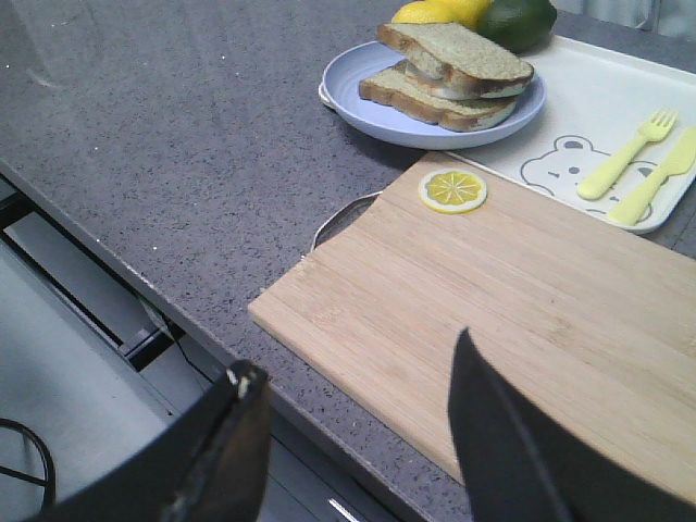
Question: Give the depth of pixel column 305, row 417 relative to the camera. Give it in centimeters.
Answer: 35.3 centimeters from the camera.

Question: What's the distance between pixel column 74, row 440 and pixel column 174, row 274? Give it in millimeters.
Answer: Close to 1063 millimeters.

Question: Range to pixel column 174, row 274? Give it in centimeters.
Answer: Maybe 44.6 centimeters.

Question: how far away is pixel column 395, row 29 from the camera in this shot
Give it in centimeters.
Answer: The depth is 54.4 centimeters.

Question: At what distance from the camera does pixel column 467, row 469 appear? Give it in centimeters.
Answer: I'd say 10.1 centimeters.

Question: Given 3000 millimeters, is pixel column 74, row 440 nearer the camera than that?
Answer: yes

